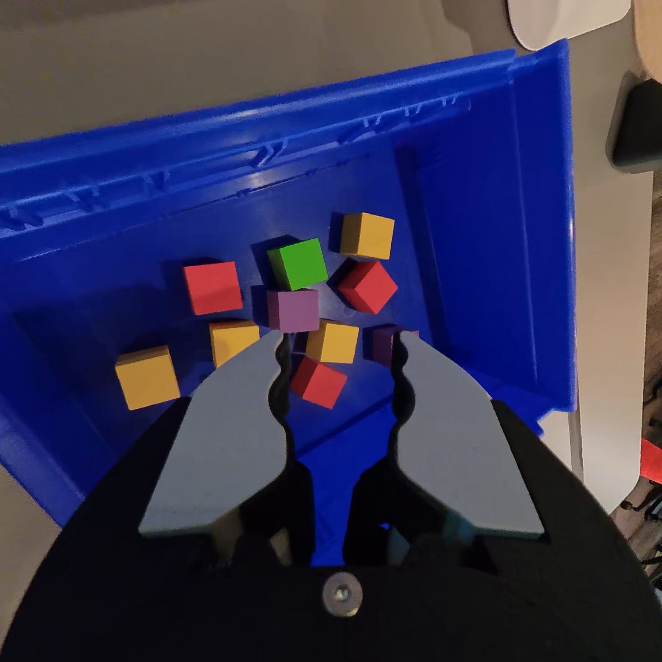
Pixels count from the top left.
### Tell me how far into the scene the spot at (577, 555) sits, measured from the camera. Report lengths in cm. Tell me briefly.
In camera coordinates, the spot at (577, 555) has a depth of 5.4cm.

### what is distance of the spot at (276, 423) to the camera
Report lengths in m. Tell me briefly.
The range from the camera to the spot at (276, 423) is 0.083m.

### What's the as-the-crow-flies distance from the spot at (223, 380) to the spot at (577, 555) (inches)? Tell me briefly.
The spot at (223, 380) and the spot at (577, 555) are 3.5in apart.

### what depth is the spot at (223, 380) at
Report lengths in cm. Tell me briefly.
The spot at (223, 380) has a depth from the camera of 9.9cm.

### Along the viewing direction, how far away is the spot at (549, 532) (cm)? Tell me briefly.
Looking through the camera, the spot at (549, 532) is about 5.8cm away.

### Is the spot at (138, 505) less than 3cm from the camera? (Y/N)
N

